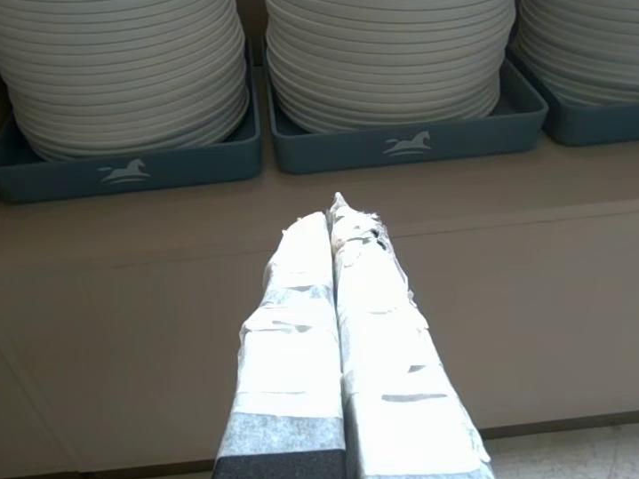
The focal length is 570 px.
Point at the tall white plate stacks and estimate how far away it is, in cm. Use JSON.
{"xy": [396, 16], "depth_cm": 45.0}
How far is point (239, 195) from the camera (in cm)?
51.5
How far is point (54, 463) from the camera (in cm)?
67.5
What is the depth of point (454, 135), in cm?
51.1
